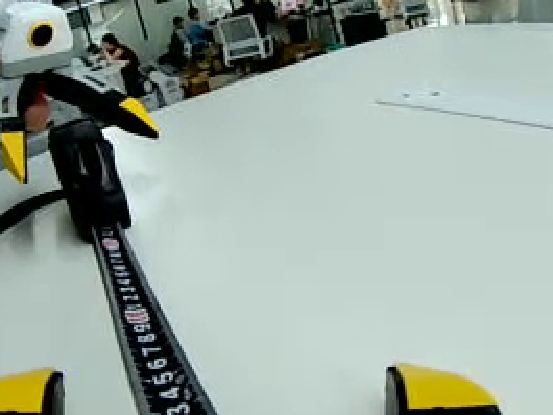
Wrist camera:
Prompt: Estimate the camera's range to the spot at (243, 311). Measure in inches. Don't use digits.
Response: eight inches

Prompt: Estimate the camera's range to the spot at (199, 136). Measure in inches. Don't use digits.
Response: twenty inches

Prompt: Estimate the camera's range to the spot at (339, 28). Measure in inches. Don't use digits.
Response: one hundred ninety-five inches

Prompt: Estimate the camera's range to the spot at (128, 138). Measure in inches. Don't use digits.
Response: twenty-three inches

Prompt: Estimate the camera's range to the spot at (130, 399). Measure in inches. Don't use digits.
Response: six inches

Prompt: Estimate the camera's range to the spot at (94, 103). Measure in inches. Don't use digits.
Response: fifteen inches

Prompt: Give me the depth of the spot at (464, 249). Measure in inches. Don't use digits.
Response: eight inches

Prompt: How far are the spot at (464, 249) and the spot at (94, 103) from each other? Measure in inches. Don't use digits.
Response: thirteen inches

